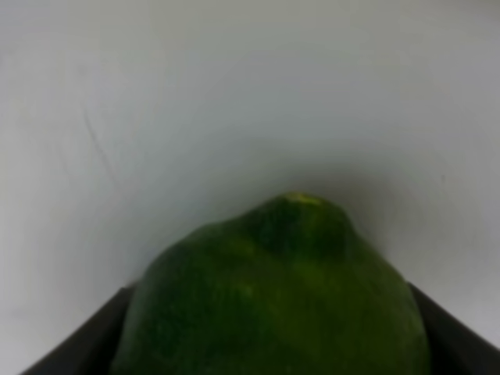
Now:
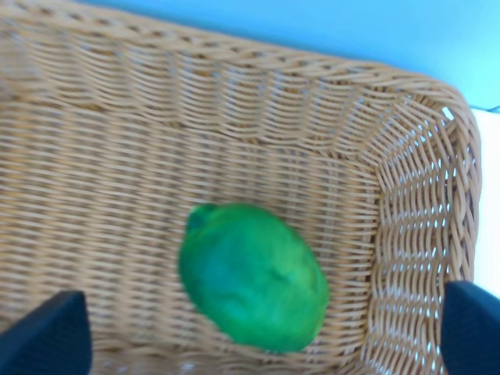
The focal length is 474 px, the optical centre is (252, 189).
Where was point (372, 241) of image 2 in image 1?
out of view
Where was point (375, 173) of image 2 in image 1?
out of view
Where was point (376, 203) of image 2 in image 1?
out of view
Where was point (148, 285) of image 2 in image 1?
out of view
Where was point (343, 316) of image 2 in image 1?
out of view
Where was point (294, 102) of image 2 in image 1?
out of view
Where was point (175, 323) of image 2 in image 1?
out of view
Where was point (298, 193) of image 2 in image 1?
out of view
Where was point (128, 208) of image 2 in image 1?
out of view
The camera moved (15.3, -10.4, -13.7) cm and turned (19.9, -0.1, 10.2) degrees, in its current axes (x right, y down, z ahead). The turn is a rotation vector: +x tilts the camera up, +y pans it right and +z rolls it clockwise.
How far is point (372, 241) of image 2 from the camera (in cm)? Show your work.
Match in image 1: out of view, so can't triangulate
Estimated depth ≈ 33.3 cm
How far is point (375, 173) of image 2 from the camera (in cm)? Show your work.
Match in image 1: out of view, so can't triangulate
Estimated depth ≈ 33.9 cm
